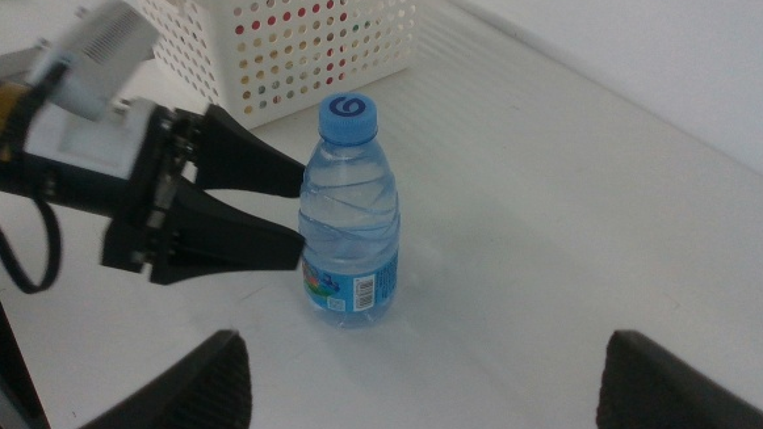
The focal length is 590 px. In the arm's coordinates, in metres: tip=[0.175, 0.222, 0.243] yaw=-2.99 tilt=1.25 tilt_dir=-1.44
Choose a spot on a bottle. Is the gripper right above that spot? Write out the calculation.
Bottle: pixel (349, 211)
Where the gripper would land: below the picture
Offset right in the picture ≈ -0.027 m
Offset up in the picture ≈ 0.184 m
Picture right, in the arm's axes = (cos(yaw), sin(yaw)) = (cos(-2.99), sin(-2.99)) = (-0.989, -0.151)
Picture up, in the arm's axes = (-sin(yaw), cos(yaw)) = (0.151, -0.989)
Move = offset right * picture right + offset up * picture up = -0.027 * (-0.989, -0.151) + 0.184 * (0.151, -0.989) = (0.054, -0.178) m
Target = tip + move = (0.175, 0.222) + (0.054, -0.178) = (0.229, 0.044) m
Length of the move = sqrt(0.054^2 + (-0.178)^2) = 0.186 m
Lined up (within 0.02 m)? 0.186 >= 0.02, so no
